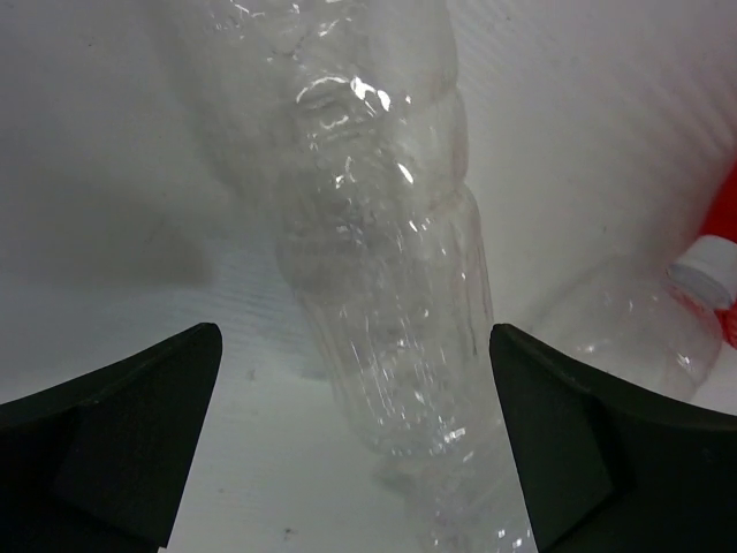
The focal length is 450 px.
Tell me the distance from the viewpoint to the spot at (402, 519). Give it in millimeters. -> about 266mm
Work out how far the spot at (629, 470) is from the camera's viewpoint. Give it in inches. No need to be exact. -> about 3in
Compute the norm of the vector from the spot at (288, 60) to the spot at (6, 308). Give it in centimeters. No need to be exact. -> about 12cm
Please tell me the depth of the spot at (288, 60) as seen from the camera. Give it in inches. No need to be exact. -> about 5in
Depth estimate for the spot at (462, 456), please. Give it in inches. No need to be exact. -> about 10in
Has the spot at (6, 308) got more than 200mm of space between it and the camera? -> no
